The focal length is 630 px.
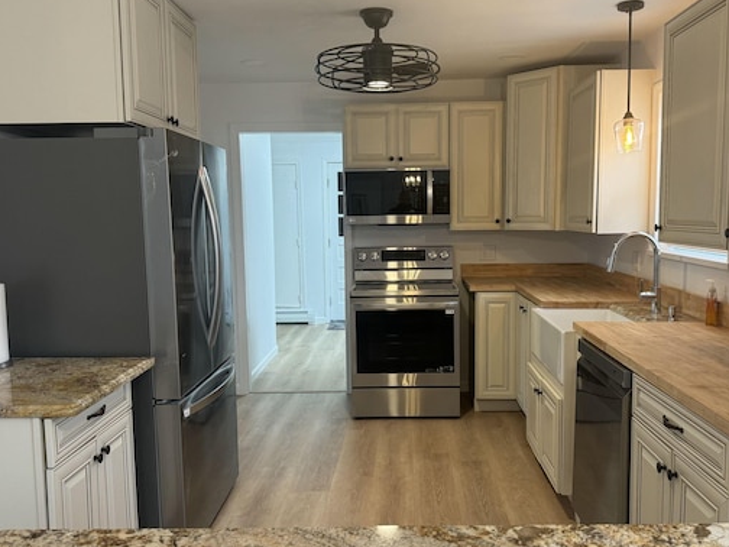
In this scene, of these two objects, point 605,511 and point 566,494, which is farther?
point 566,494

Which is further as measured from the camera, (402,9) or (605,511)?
(402,9)

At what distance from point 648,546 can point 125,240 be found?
2.04 meters

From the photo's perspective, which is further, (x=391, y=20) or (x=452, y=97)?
(x=452, y=97)

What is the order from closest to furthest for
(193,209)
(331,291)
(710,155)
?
1. (710,155)
2. (193,209)
3. (331,291)

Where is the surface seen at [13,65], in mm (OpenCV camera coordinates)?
(-1304, -772, 2406)

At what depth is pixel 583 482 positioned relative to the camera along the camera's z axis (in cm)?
254

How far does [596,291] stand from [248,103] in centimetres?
286

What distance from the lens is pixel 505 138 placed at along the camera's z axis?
14.5 ft

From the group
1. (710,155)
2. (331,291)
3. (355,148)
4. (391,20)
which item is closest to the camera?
(710,155)

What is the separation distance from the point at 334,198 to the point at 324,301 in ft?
4.26

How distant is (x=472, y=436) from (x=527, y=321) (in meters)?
0.81

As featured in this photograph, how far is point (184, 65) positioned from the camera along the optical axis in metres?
3.03

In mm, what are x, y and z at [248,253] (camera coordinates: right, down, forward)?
(-924, -155, 5053)

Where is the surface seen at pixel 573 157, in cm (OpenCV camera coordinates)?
(130, -72, 386)

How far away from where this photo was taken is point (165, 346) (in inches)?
95.6

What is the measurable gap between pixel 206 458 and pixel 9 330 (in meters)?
0.94

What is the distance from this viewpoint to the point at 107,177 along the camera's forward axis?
236 centimetres

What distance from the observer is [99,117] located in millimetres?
2404

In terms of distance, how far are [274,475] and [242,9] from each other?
7.83ft

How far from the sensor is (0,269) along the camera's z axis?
2.42m

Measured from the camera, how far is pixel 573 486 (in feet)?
8.84

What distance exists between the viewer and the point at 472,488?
10.5 ft
